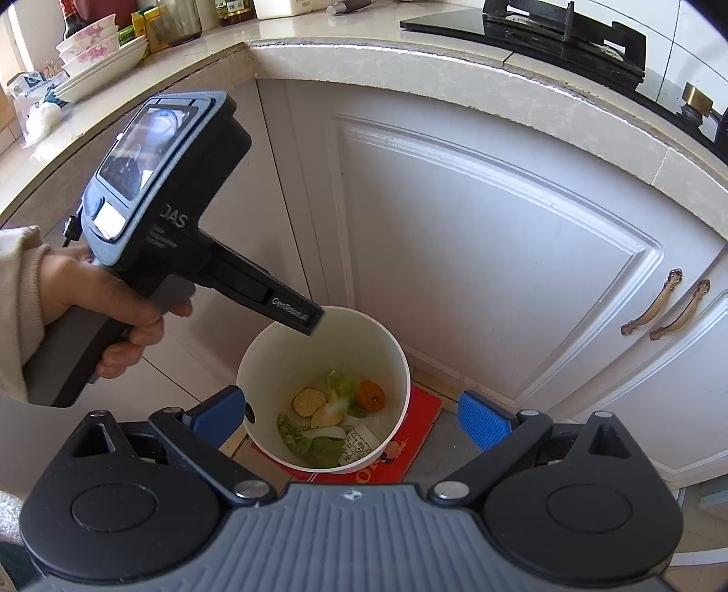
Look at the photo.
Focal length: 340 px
In camera coordinates, the spot at pixel x=453, y=223 has a depth of 432 millimeters.
The depth at the spot at pixel x=631, y=223 is 262 millimeters.
From the camera's viewpoint, the farther of the spot at pixel x=260, y=245 and the spot at pixel x=527, y=298 is the spot at pixel x=260, y=245.
The difference in camera distance, the spot at pixel x=532, y=142 minus the spot at pixel x=176, y=457, is 209 millimeters.
The z-distance from the camera to the spot at pixel x=571, y=282 is 378 millimeters.
The real-world distance between the spot at pixel x=532, y=142 and the spot at pixel x=260, y=245 is approximately 493 millimeters.
